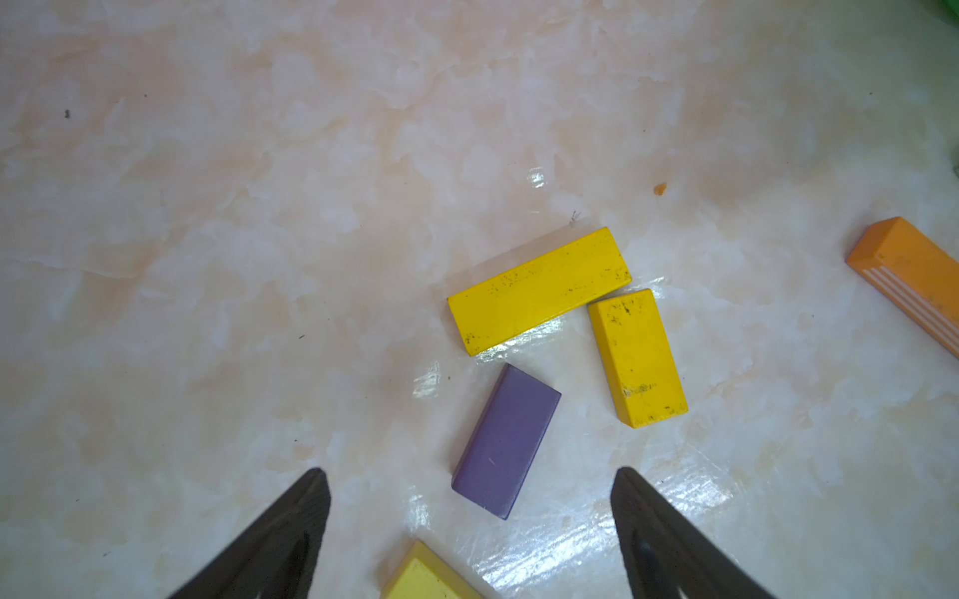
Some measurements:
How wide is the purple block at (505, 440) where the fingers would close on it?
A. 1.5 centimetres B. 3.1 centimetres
B
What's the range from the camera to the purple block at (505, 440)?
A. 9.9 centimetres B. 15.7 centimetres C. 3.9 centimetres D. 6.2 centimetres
B
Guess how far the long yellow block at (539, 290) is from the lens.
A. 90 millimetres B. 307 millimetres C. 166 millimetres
C
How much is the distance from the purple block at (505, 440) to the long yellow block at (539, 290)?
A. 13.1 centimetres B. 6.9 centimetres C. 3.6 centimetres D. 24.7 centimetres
B
